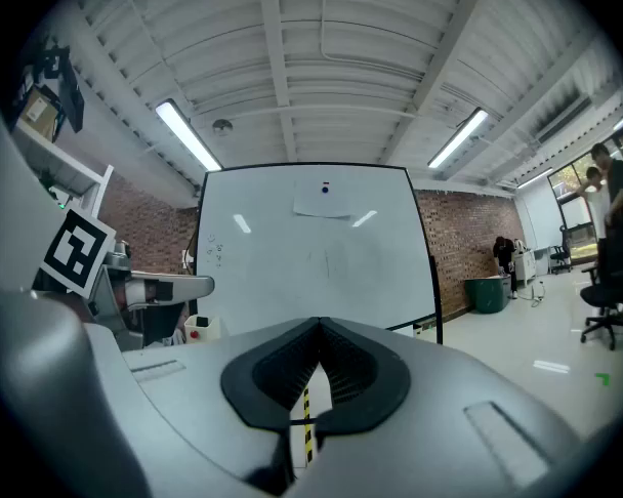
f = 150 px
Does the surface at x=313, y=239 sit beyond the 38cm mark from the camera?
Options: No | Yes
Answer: Yes
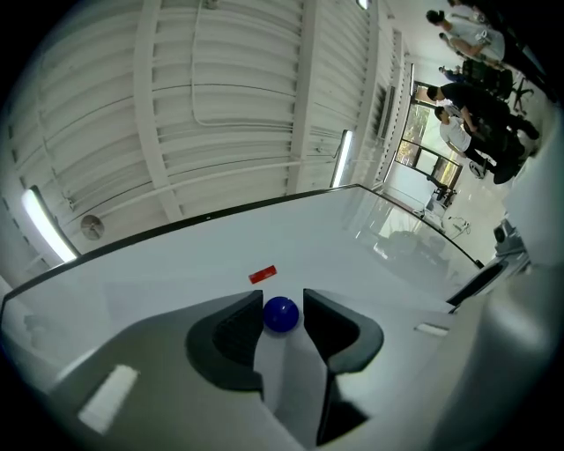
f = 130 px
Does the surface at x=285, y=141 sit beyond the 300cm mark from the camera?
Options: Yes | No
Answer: No
